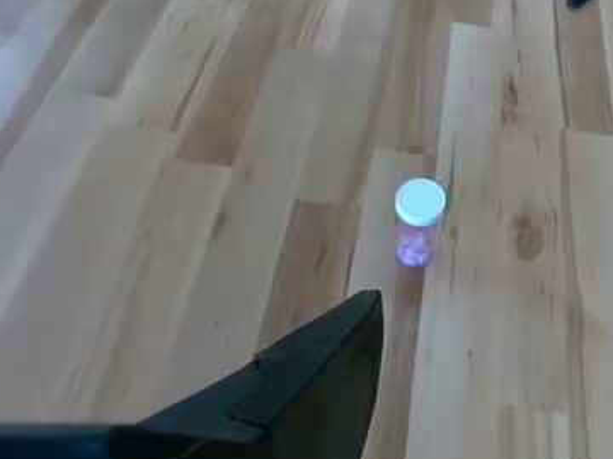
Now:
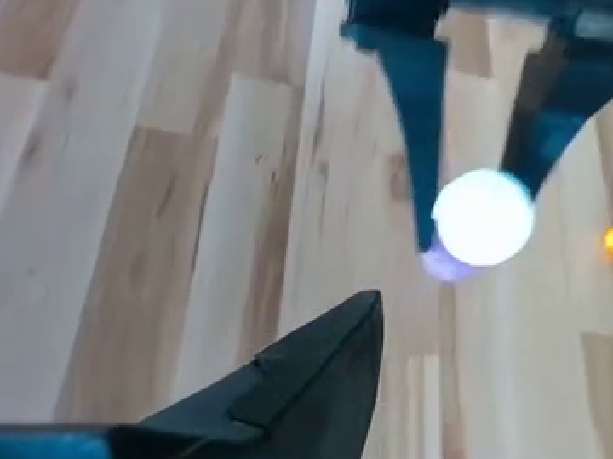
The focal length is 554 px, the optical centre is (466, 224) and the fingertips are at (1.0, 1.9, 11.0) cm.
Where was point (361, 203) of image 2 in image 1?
[489, 263]
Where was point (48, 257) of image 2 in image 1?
[229, 312]
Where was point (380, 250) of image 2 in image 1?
[507, 309]
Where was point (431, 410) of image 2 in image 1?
out of view
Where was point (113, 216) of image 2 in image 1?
[277, 277]
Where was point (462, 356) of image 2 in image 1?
[591, 414]
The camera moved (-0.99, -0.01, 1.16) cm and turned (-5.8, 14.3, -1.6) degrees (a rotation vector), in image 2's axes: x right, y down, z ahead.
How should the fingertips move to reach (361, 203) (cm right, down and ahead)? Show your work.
Same point in image 1: (489, 263)
Lens distortion: small
Without the rotation = (489, 263) rotated by (5.8, -14.3, 1.6) degrees = (349, 205)
Disparity in x = 349 - 361 = -12 px
Pixels from centre = 349 - 466 = -117 px
Depth = (focal length × move right - pixels from centre × move ahead) / disparity = (554 × (-0.99) - (-117) × 1.16) / (-12) = (-548.46 - (-135.72)) / (-12) = -412.74 / (-12) = 34.4 cm
Right of the camera = (x - centre x) × depth / focal length = (361 - 466) × 34.4 / 554 = -6.5 cm
Down from the camera = (y - centre y) × depth / focal length = (203 - 224) × 34.4 / 554 = -1.3 cm
From the fingertips = (right, down, depth) - fingertips = (-6.5, -1.3, 34.4) - (1.0, 1.9, 11.0) = (-7.5, -3.2, 23.4) cm
If I closed now, would that point be between the fingertips? no
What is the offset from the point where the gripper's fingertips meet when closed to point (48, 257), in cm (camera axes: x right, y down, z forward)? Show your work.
Same point in image 1: (229, 312)
Lens distortion: small
Without the rotation = (229, 312) rotated by (5.8, -14.3, 1.6) degrees = (44, 255)
Disparity in x = 44 - 48 = -4 px, too small to triangulate
Depth by eye ≈ 26.2 cm
Right of the camera ≈ -20.1 cm
Down from the camera ≈ 1.6 cm
From the fingertips = (right, down, depth) - fingertips = (-20.1, 1.6, 26.2) - (1.0, 1.9, 11.0) = (-21.1, -0.3, 15.2) cm
If I closed now, would that point be between the fingertips? no
